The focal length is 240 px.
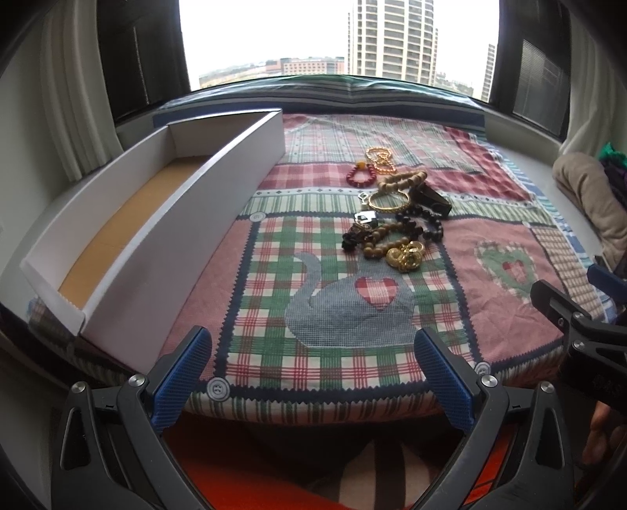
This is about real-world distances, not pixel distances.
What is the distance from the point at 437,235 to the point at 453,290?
0.08 metres

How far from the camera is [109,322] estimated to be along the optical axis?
0.13 meters

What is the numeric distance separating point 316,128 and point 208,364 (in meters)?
0.59

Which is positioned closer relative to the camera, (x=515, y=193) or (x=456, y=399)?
(x=456, y=399)

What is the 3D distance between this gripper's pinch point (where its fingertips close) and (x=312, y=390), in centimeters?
8.3

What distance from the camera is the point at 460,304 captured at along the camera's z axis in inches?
8.84

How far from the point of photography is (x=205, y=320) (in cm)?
22.2

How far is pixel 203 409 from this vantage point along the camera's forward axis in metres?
0.17

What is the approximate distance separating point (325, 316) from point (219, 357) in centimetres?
10.6

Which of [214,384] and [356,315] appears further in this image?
[356,315]

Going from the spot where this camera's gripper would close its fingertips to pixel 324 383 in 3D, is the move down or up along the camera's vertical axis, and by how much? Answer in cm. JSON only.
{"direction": "down", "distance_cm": 6.6}

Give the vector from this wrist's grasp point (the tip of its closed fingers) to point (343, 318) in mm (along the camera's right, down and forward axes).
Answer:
(30, 20, 89)

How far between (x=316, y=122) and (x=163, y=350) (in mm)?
632

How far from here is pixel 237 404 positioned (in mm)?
171

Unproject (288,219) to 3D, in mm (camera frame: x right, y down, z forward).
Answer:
(-31, -55, 321)

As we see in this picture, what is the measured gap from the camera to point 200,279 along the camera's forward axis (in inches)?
10.18

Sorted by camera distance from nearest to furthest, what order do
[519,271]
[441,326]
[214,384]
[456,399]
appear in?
[456,399] → [214,384] → [441,326] → [519,271]

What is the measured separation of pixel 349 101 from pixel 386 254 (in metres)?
0.58

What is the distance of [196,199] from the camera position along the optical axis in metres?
0.23

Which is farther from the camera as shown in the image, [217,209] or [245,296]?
[217,209]

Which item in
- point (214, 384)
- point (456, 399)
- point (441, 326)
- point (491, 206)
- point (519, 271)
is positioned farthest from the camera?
point (491, 206)

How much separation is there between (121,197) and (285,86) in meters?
0.55

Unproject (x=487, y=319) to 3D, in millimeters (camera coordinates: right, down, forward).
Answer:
(193, 65, 208)

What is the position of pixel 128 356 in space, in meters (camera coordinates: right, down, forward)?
(-0.156, 0.082, 0.151)

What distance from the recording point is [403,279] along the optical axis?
25.5 cm

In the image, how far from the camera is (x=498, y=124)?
0.59m

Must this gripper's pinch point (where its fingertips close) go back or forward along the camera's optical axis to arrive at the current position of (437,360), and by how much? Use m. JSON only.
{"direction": "back", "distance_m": 0.047}
